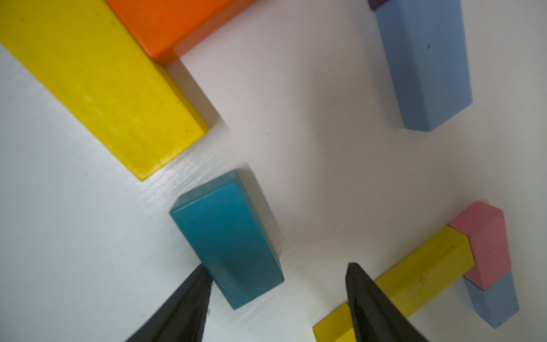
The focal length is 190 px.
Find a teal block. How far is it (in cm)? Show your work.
Pixel: (227, 237)
Edges: (198, 257), (262, 225)
Size in pixels = sqrt((262 - 198)**2 + (257 - 225)**2) = 72 px
Real size ~ 3.2 cm
Depth = focal length * real size / size in pixels = 190 * 3.2 / 72 = 8.4 cm
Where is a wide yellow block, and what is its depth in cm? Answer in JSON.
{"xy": [104, 80], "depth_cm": 6.5}
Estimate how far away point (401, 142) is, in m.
0.12
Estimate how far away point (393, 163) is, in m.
0.12
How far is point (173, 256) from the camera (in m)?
0.10
